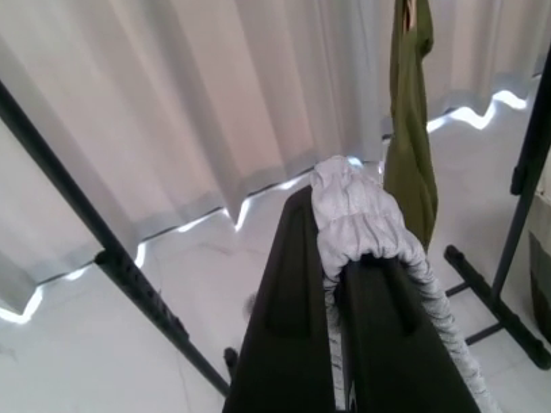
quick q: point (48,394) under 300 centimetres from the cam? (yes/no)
yes
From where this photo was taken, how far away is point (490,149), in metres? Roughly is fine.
1.57 metres
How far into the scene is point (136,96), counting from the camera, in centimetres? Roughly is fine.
124 centimetres
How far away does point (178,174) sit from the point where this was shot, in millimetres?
1472 millimetres
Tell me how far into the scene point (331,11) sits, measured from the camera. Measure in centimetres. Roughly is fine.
125 centimetres
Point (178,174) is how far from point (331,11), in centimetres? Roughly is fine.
69 centimetres
